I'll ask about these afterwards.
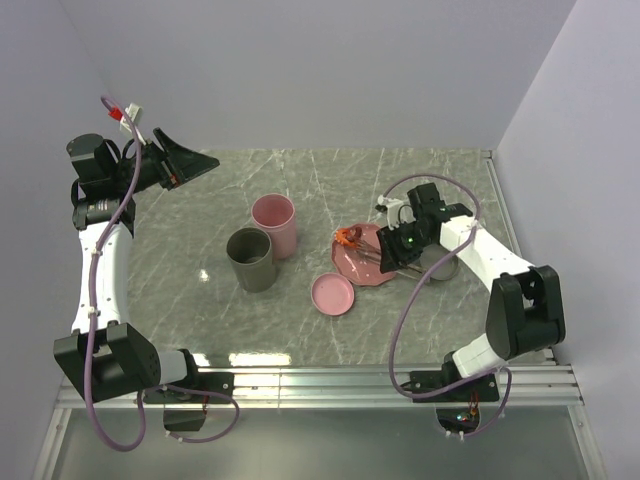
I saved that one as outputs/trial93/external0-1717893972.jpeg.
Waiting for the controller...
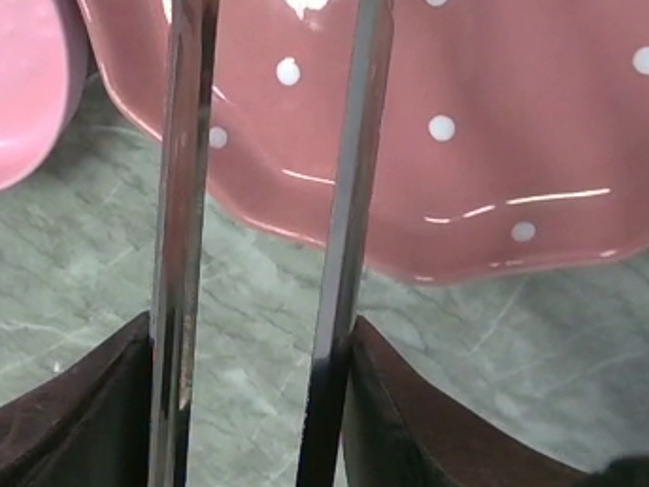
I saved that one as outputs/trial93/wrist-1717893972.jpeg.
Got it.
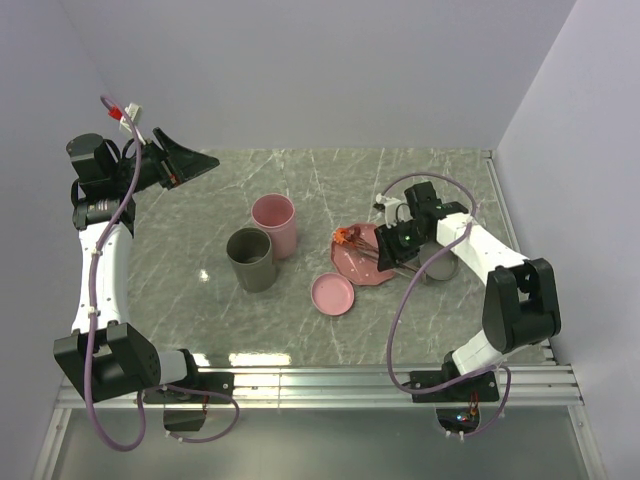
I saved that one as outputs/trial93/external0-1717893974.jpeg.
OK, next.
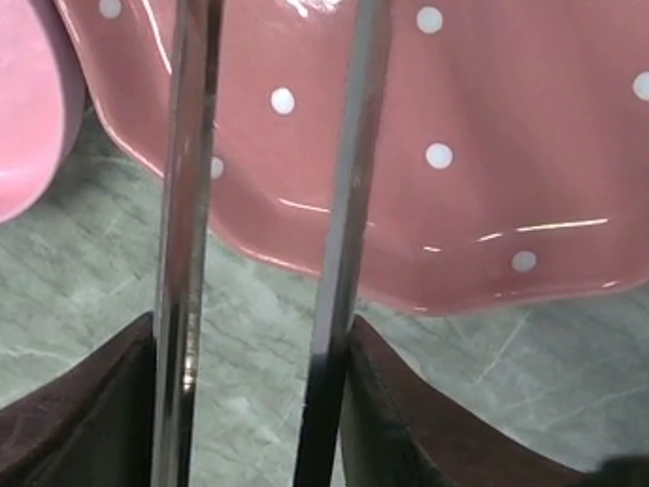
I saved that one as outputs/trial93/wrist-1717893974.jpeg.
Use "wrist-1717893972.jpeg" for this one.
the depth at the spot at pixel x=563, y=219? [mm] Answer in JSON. {"answer_mm": 188}
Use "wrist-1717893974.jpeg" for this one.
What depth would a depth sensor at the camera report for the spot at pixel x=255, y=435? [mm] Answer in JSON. {"answer_mm": 262}
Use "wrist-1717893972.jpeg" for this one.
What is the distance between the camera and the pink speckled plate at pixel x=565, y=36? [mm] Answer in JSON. {"answer_mm": 178}
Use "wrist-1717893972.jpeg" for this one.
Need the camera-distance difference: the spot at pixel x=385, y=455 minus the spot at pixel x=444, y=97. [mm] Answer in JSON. {"answer_mm": -107}
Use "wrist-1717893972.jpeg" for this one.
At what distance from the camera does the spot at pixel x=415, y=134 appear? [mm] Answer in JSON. {"answer_mm": 198}
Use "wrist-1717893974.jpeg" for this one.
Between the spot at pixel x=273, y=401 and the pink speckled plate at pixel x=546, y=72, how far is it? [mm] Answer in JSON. {"answer_mm": 140}
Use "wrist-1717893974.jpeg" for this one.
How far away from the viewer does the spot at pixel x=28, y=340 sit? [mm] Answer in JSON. {"answer_mm": 279}
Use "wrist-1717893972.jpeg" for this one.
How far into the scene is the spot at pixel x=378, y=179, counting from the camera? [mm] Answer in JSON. {"answer_mm": 205}
